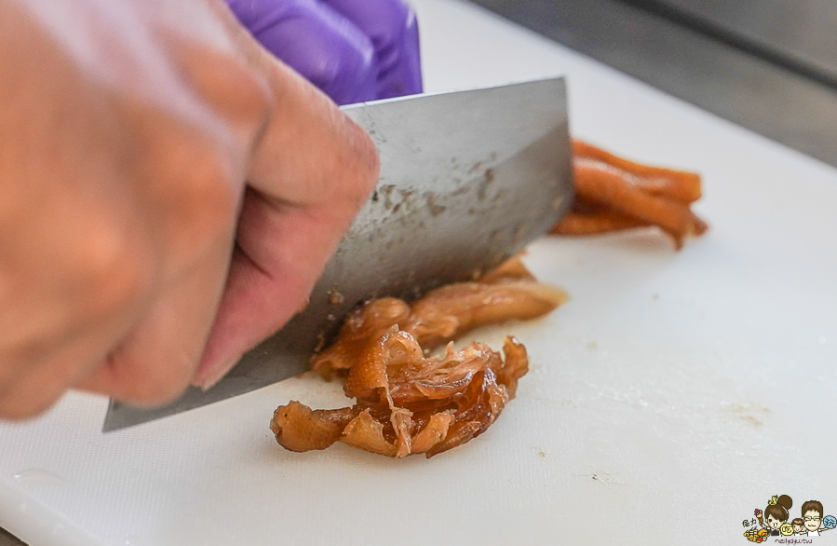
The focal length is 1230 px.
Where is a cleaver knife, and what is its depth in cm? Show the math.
Position in the image: (423, 215)
Endpoints: (102, 428), (564, 96)
Size in the image = √((564 - 102)² + (428 - 96)²) = 569 px
Real size ≈ 18.0 cm
Depth = focal length · real size / size in the image = 1230 · 18.0 / 569 = 38.9 cm
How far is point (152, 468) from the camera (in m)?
0.323
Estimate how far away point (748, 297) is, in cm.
44.4
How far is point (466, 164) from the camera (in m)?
0.396
